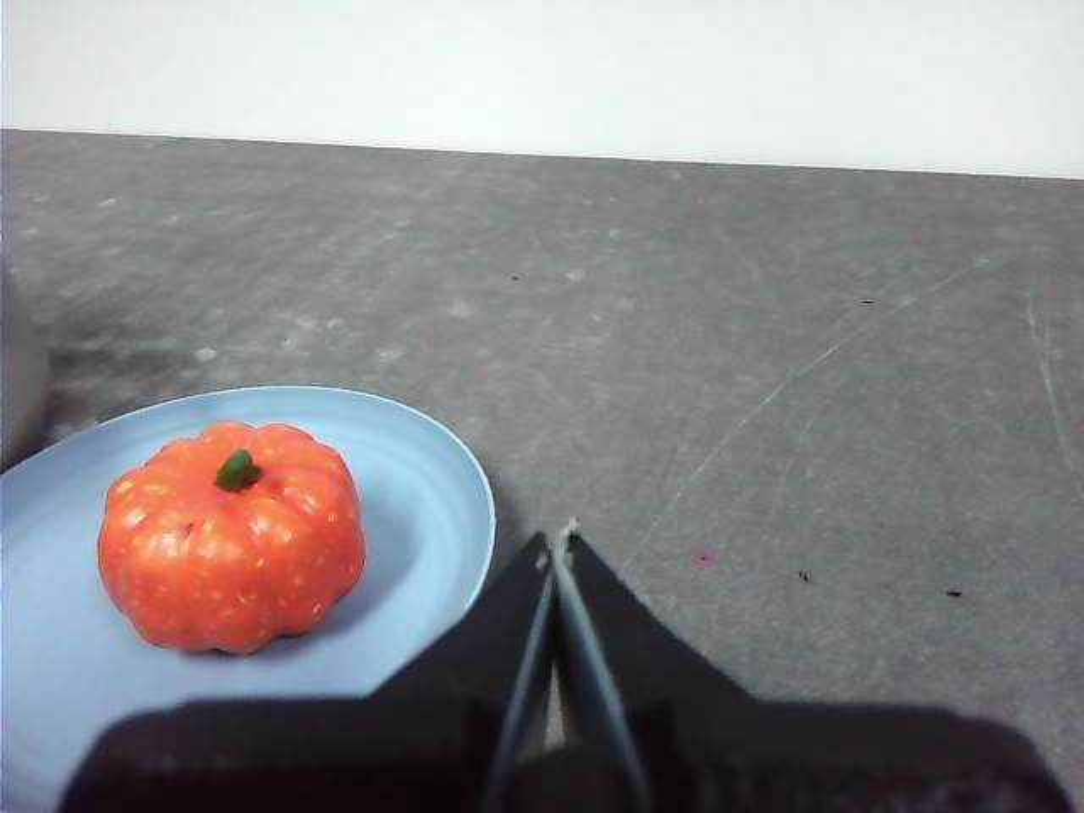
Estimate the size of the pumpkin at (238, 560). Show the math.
Real span ≈ 7.5 cm
Edge pixels: (193, 437), (269, 642)
Span in pixels = √((269 - 193)² + (642 - 437)²) = 219 px
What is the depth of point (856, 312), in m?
0.464
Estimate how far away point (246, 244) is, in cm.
55.7
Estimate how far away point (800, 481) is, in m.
0.332
